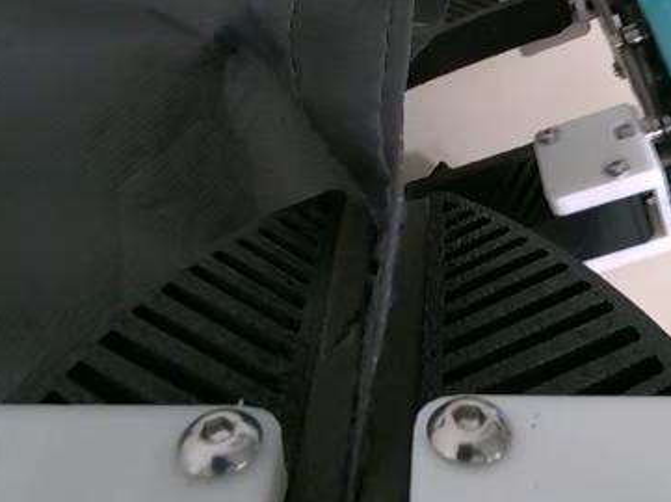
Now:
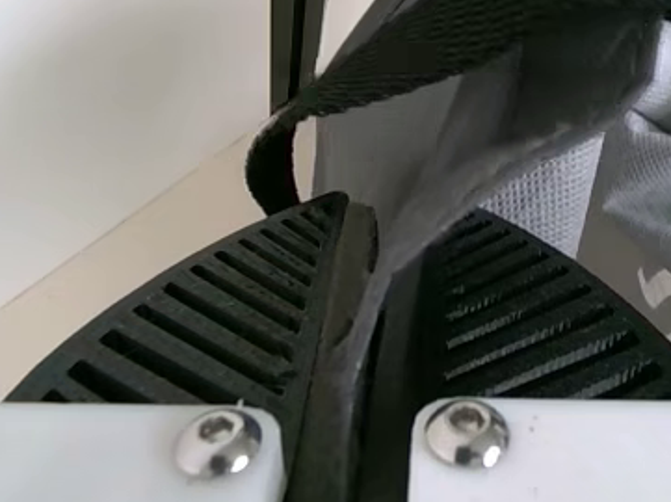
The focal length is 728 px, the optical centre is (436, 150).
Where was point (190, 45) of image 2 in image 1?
out of view
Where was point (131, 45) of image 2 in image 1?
out of view
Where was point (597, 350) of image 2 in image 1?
on the gripper
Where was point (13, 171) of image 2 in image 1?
out of view
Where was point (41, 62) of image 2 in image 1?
out of view
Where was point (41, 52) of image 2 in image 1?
out of view
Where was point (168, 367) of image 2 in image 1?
on the gripper
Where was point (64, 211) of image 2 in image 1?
out of view
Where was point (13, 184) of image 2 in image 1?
out of view
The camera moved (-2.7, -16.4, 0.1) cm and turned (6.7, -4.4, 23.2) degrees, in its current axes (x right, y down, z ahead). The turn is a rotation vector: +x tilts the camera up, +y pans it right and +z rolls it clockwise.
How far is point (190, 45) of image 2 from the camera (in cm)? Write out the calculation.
Match in image 1: out of view, so can't triangulate
Depth ≈ 33.8 cm
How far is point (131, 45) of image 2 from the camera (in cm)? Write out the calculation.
Match in image 1: out of view, so can't triangulate
Depth ≈ 30.5 cm
